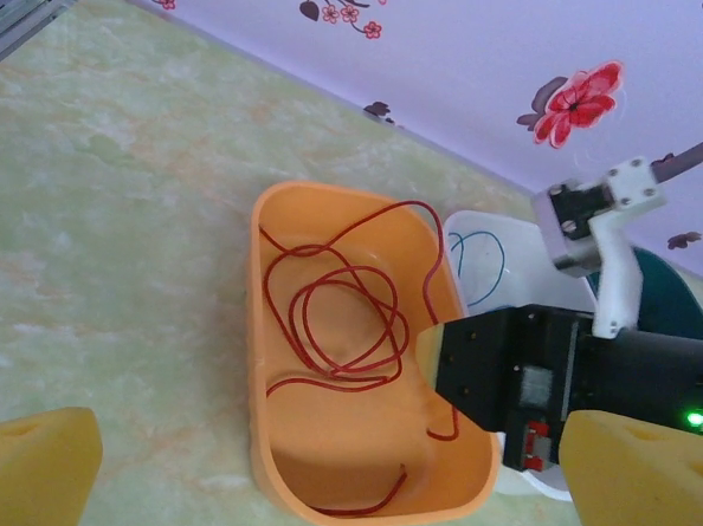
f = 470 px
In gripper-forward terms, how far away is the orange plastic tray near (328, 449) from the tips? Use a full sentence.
The gripper's remaining advance to be level with the orange plastic tray near (328, 449) is 14.9 cm.
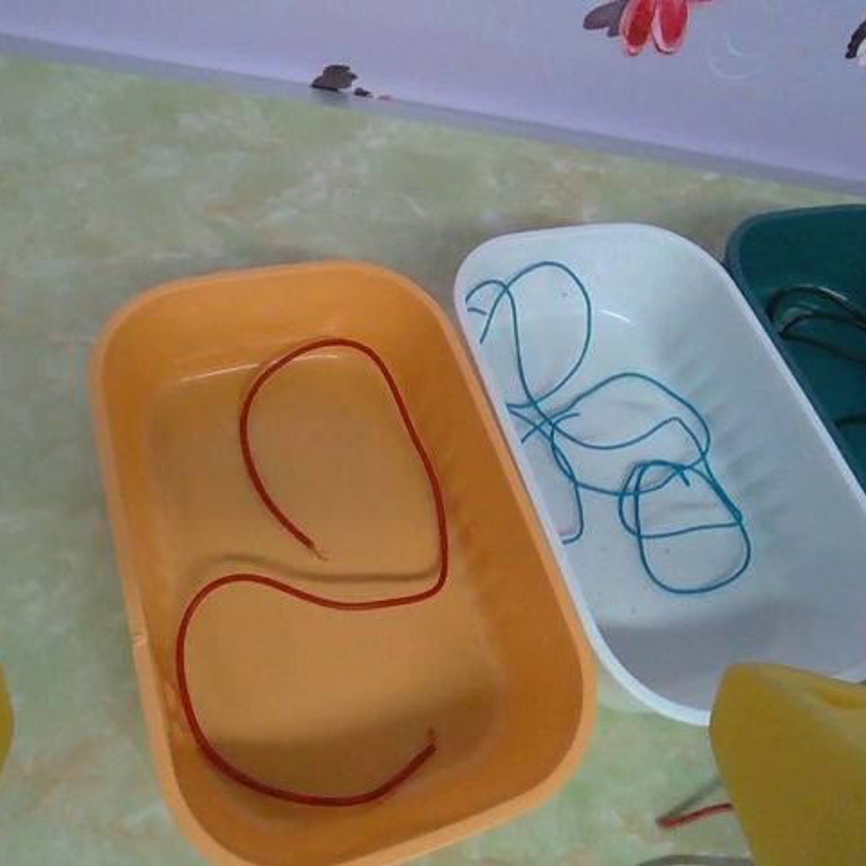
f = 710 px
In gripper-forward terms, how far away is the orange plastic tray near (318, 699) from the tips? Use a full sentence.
The gripper's remaining advance to be level with the orange plastic tray near (318, 699) is 14.1 cm.
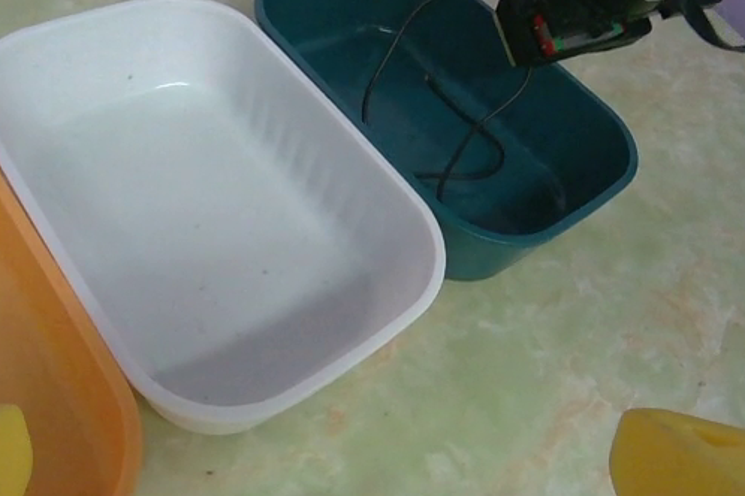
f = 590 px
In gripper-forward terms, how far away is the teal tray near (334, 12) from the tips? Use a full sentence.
The gripper's remaining advance to be level with the teal tray near (334, 12) is 39.0 cm.
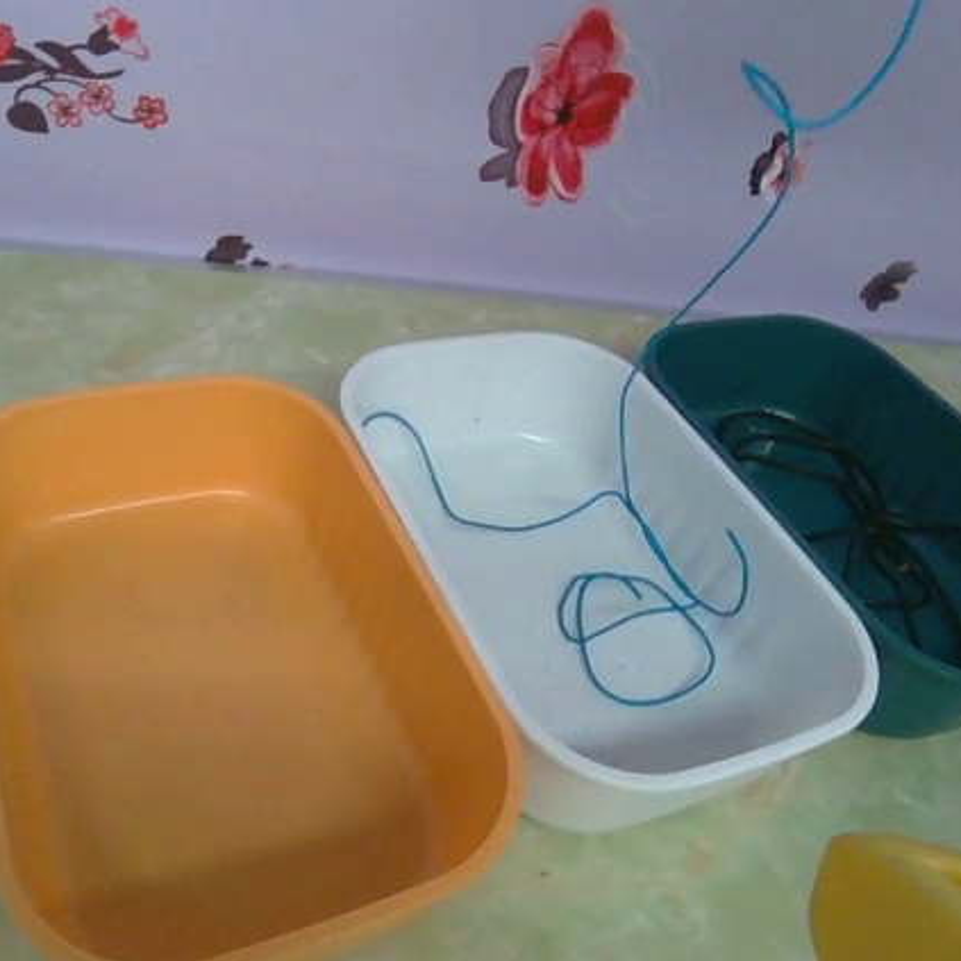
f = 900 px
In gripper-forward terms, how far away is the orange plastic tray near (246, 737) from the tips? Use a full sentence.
The gripper's remaining advance to be level with the orange plastic tray near (246, 737) is 19.7 cm.
